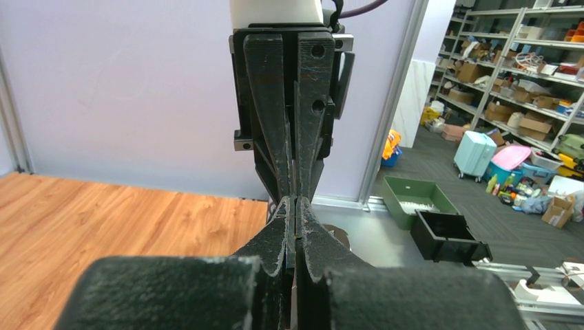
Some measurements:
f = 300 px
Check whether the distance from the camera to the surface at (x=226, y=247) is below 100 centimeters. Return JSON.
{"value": true}
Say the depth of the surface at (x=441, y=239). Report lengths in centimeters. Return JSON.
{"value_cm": 70.5}
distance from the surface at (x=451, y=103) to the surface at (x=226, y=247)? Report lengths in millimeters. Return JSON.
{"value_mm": 5707}
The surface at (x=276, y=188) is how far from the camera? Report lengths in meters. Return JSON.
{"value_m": 0.210}
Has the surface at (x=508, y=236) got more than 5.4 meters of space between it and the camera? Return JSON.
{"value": false}
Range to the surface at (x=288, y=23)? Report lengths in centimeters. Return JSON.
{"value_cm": 17.8}
